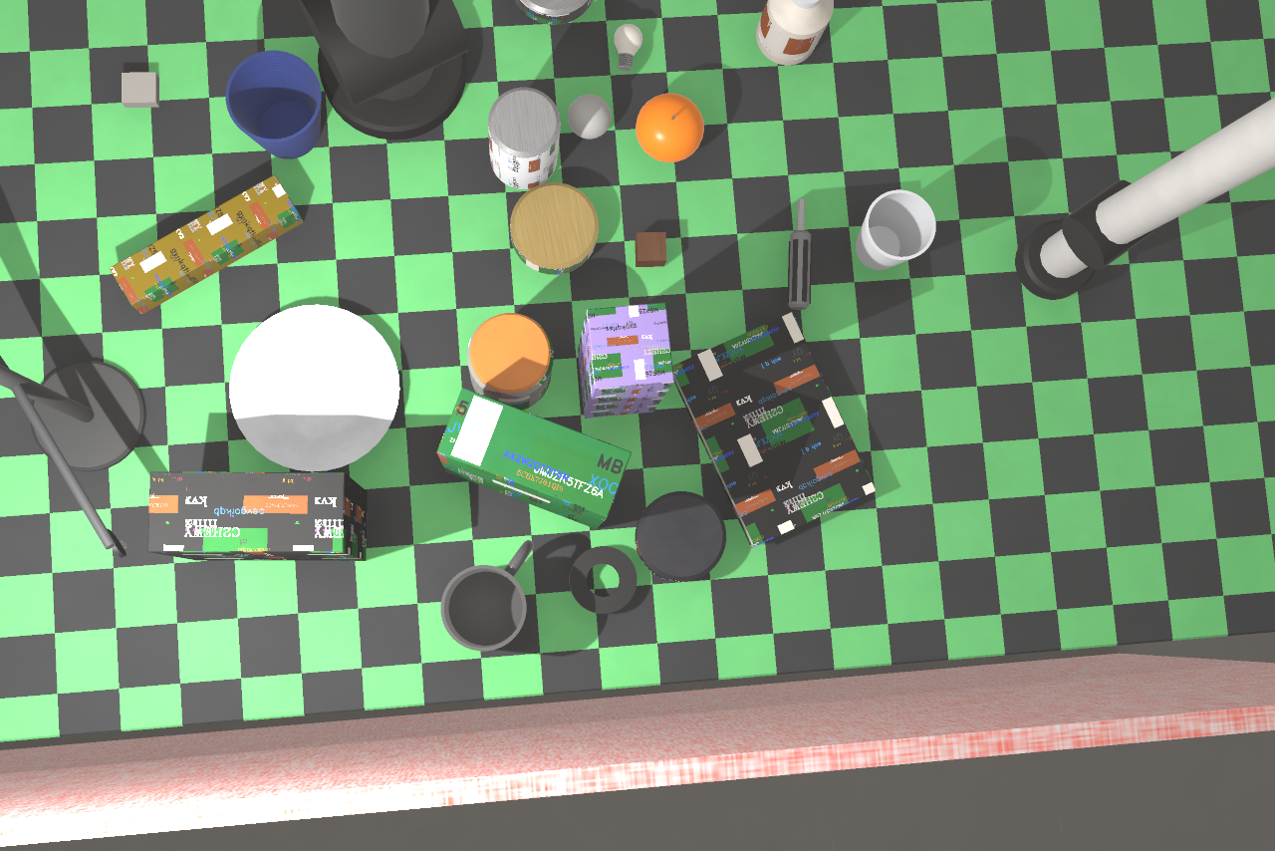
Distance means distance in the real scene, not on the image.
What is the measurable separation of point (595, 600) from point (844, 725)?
10.21 inches

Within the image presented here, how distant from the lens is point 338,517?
4.465 ft

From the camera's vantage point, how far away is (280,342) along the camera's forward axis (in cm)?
157.6

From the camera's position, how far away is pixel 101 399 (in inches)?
61.16

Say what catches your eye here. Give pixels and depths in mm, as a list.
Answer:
- bulb (627, 45): 1619 mm
- ball (589, 117): 1590 mm

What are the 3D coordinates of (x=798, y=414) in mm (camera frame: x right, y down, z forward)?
(155, -11, 1590)

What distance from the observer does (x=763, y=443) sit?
5.197 feet

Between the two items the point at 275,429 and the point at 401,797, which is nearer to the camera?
the point at 401,797

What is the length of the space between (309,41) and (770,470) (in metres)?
0.62

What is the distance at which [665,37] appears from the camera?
164.8cm

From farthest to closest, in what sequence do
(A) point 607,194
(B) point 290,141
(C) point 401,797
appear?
(A) point 607,194 → (B) point 290,141 → (C) point 401,797

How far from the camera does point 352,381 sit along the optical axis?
1.58m

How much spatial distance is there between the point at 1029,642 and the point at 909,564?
0.14 meters

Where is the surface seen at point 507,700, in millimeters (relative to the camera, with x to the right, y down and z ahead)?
(-179, 378, 2279)

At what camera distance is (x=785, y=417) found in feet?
5.21

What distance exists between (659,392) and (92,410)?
0.54 meters

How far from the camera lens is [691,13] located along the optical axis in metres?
1.65

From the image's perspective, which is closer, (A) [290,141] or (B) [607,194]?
(A) [290,141]
